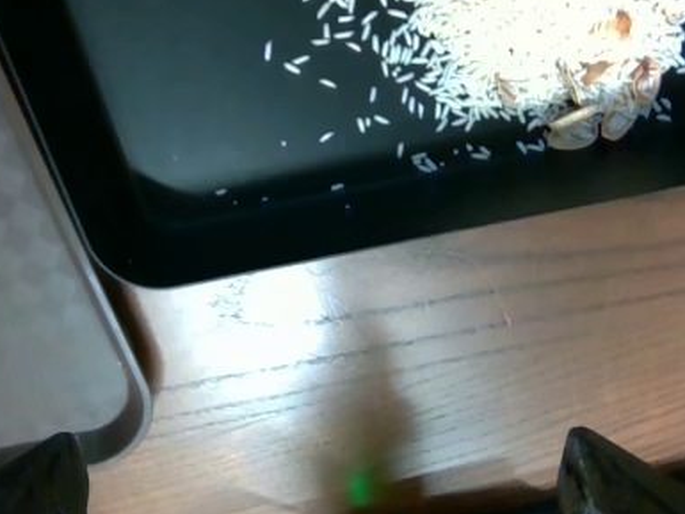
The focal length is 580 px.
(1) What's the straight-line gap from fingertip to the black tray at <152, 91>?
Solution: That's about 180 mm.
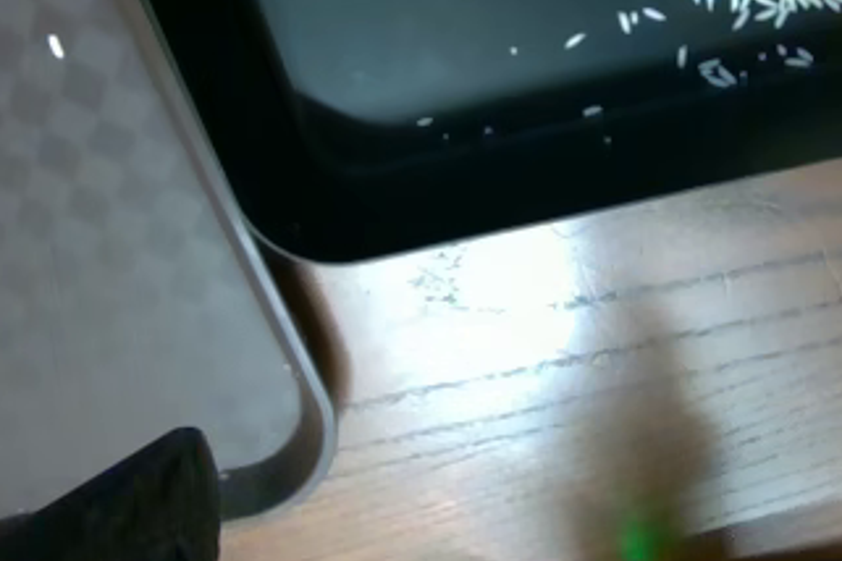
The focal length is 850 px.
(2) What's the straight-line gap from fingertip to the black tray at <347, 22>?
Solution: That's about 176 mm.
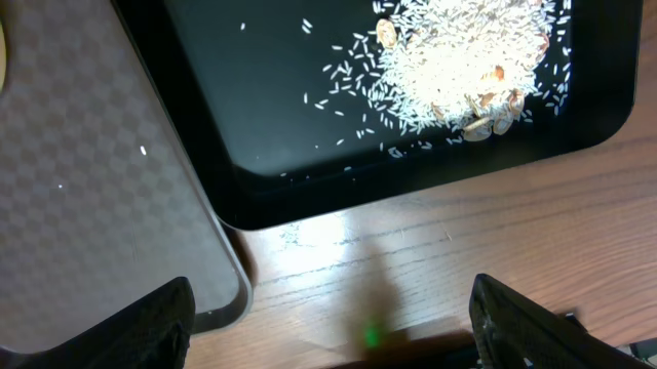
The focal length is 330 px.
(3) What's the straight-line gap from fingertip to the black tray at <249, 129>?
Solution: That's about 177 mm.
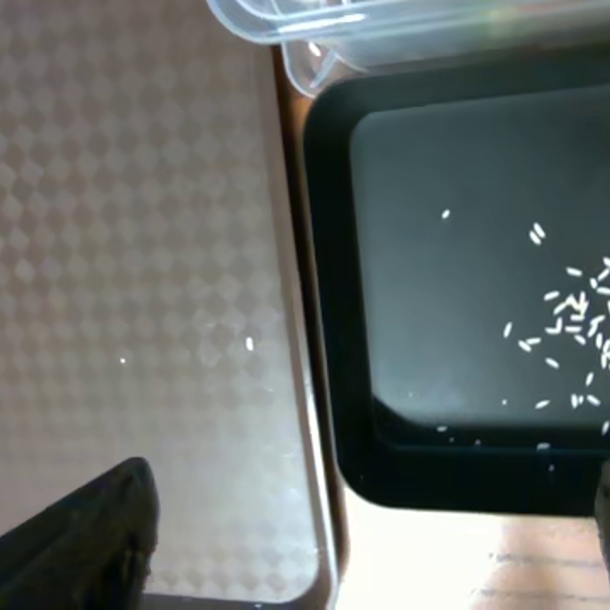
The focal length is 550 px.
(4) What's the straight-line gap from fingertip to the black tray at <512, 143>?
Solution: That's about 190 mm.
